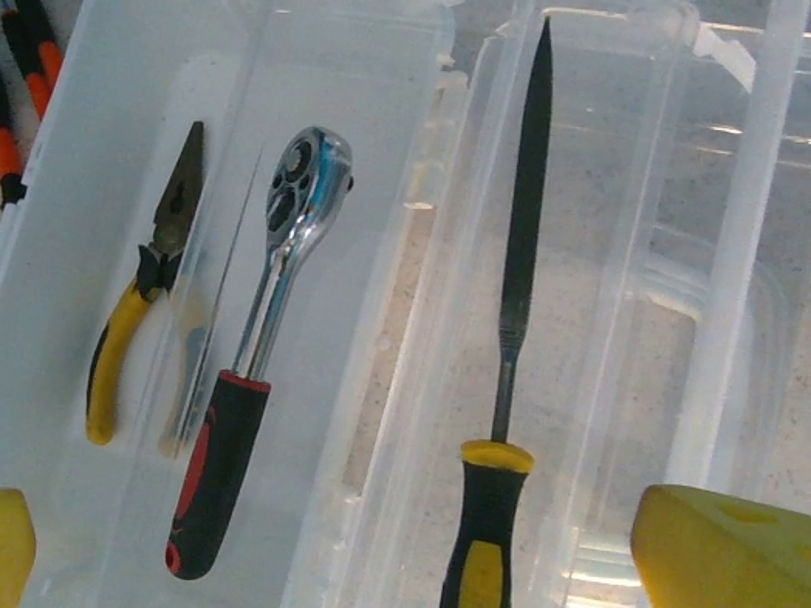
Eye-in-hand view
Input: If the arm swaps the places of the file and the ratchet, which way does the ratchet travel in the image, right or left?
Output: Right.
Input: To close the horizontal gap between the file and the gripper by moving only the file, should it be shifted left or right?
Output: Left.
Input: Which side of the frame should the arm head for if it wants to touch the ratchet: left or right?
Output: Left.
